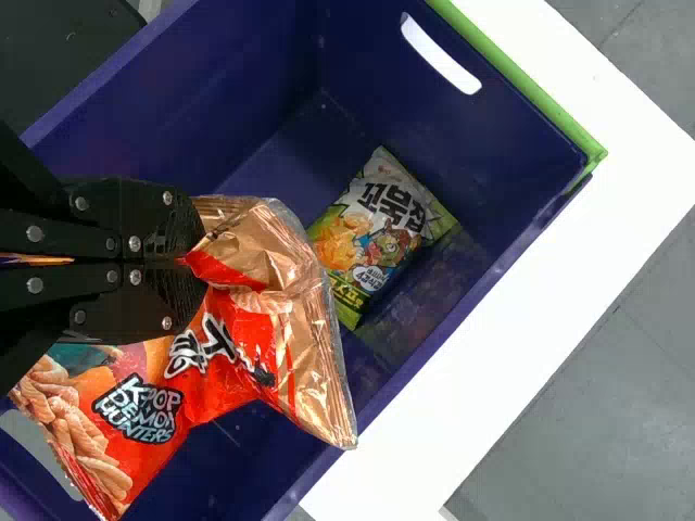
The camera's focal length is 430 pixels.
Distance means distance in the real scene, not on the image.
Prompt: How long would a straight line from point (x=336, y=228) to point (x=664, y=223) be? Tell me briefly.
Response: Around 31.1cm.

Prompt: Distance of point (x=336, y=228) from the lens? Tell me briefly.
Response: It's roughly 36.2cm from the lens.

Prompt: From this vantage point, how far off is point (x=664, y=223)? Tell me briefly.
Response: 40.1cm from the camera.

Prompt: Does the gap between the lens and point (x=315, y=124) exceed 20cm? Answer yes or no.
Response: yes

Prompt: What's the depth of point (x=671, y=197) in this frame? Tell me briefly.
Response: 40.3cm from the camera.

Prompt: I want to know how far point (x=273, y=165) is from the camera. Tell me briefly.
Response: About 39.1cm.

